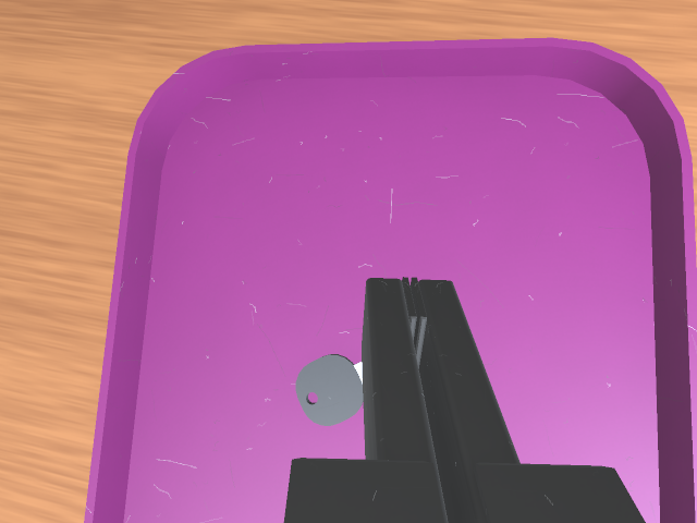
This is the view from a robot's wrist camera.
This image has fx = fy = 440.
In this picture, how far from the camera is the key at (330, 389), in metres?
Approximately 0.149 m.
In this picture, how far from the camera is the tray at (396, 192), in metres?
Approximately 0.158 m.
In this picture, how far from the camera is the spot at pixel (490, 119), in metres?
Approximately 0.157 m.
